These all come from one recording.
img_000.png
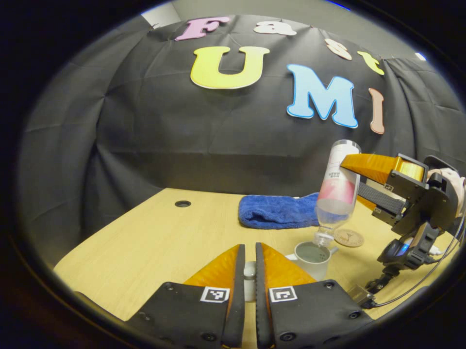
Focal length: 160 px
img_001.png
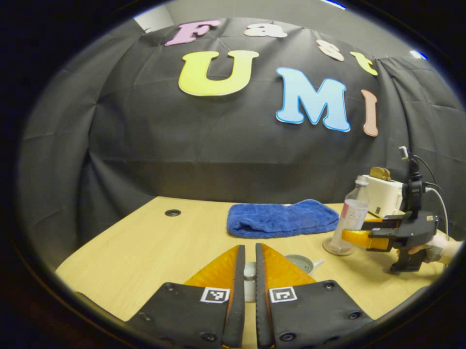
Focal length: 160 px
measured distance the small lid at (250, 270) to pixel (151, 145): 0.642 m.
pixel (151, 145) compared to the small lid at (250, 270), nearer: The small lid at (250, 270).
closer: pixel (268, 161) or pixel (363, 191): Pixel (363, 191).
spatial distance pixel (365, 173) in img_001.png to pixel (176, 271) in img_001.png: 0.919 m.
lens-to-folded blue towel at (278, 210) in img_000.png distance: 0.438 m.
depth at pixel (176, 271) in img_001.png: 0.231 m.
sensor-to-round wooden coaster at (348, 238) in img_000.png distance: 0.293 m.
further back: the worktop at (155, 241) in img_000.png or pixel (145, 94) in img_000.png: Pixel (145, 94) in img_000.png.
